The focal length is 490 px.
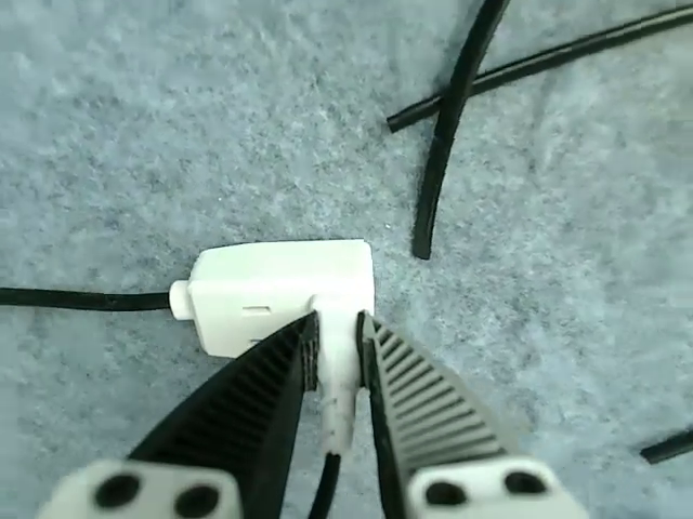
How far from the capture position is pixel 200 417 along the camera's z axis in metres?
0.093

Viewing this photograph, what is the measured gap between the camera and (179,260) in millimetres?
180

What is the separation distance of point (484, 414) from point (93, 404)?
0.187 metres

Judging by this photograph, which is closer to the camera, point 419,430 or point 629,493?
point 419,430

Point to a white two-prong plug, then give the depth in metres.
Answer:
(338, 381), 0.129 metres

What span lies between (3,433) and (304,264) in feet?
0.623

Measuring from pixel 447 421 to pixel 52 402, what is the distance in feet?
0.655

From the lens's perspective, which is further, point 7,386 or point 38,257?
point 7,386

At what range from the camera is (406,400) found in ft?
0.322

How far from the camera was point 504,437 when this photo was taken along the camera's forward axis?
0.088 m

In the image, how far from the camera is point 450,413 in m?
0.094

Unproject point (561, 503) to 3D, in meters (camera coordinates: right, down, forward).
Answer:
(0.032, 0.036, 0.073)

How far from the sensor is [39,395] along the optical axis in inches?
8.58

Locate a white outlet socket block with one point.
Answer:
(276, 290)

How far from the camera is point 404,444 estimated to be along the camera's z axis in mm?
87

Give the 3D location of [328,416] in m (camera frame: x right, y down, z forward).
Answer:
(-0.004, 0.041, 0.126)

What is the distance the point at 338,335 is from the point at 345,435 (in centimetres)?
2.6

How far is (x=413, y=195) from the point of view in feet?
0.524
